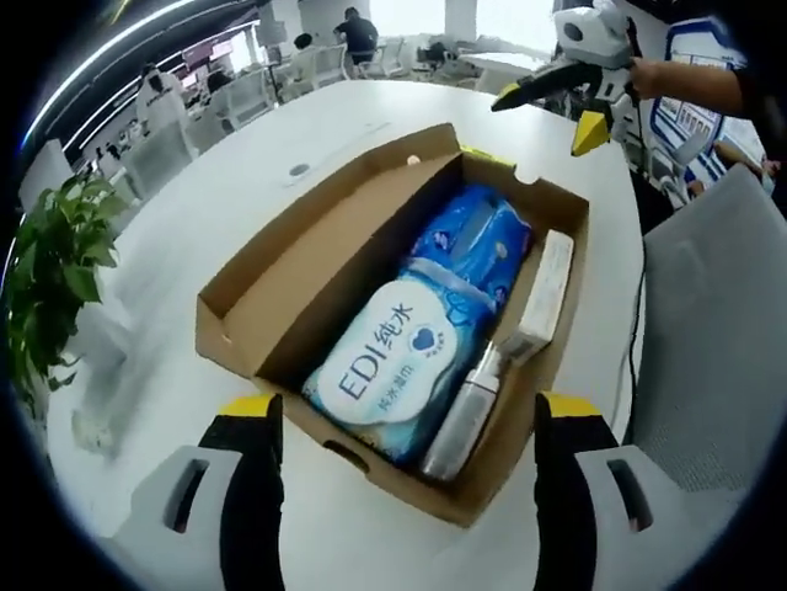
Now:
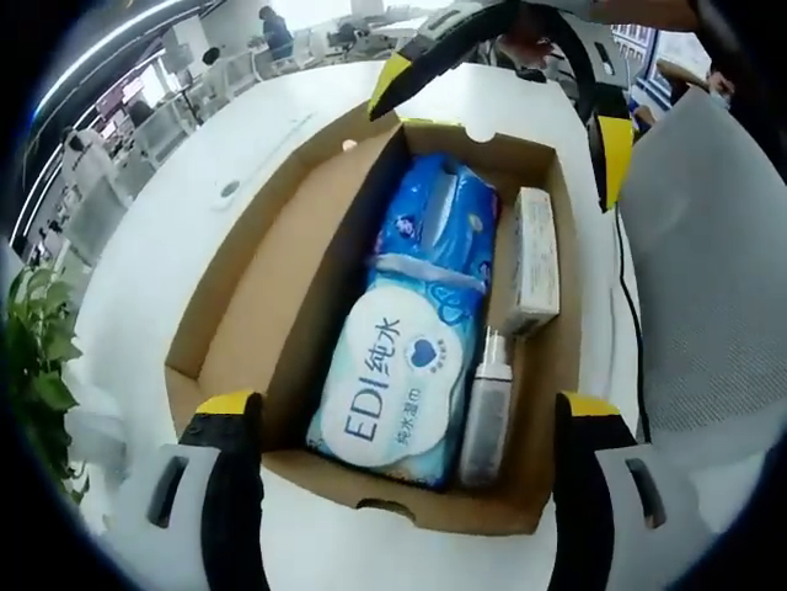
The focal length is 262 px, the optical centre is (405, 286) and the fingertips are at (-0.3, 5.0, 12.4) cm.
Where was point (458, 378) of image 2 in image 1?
[447, 368]
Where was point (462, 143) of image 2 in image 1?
[509, 181]
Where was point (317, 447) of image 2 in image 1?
[310, 396]
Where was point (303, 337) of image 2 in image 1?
[328, 301]
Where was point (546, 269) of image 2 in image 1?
[551, 302]
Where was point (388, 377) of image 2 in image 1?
[389, 350]
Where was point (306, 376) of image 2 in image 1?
[321, 334]
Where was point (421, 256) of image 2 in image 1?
[447, 266]
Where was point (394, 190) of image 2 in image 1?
[440, 207]
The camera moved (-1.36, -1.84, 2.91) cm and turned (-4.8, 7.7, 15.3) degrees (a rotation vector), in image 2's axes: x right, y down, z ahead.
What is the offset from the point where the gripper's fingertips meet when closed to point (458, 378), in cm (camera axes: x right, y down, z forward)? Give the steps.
In image 1: (447, 368)
Lens distortion: small
Without the rotation = (447, 368) rotated by (4.8, -7.7, -15.3) degrees = (428, 335)
Disparity in y = 335 − 378 = -43 px
Pixels from centre = 335 − 286 = 49 px
Depth = (focal length × move down − pixels from centre × move ahead) / disparity = (262 × (-1.84) − 49 × 2.91) / (-43) = (-482.08 − 142.59) / (-43) = -624.67 / (-43) = 14.5 cm
Right of the camera ≈ 3.1 cm
Down from the camera ≈ 5.4 cm
From the fingertips = (right, down, depth) − fingertips = (3.1, 5.4, 14.5) − (-0.3, 5.0, 12.4) = (3.4, 0.4, 2.1) cm
Would closing now pinch that exact spot? no
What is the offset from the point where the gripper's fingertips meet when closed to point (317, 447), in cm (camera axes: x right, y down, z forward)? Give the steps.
In image 1: (310, 396)
Lens distortion: too large to triangulate
Depth by eye ≈ 13.4 cm
Right of the camera ≈ -5.5 cm
Down from the camera ≈ 10.0 cm
From the fingertips = (right, down, depth) − fingertips = (-5.5, 10.0, 13.4) − (-0.3, 5.0, 12.4) = (-5.2, 5.0, 1.0) cm
Would closing now pinch that exact spot? no
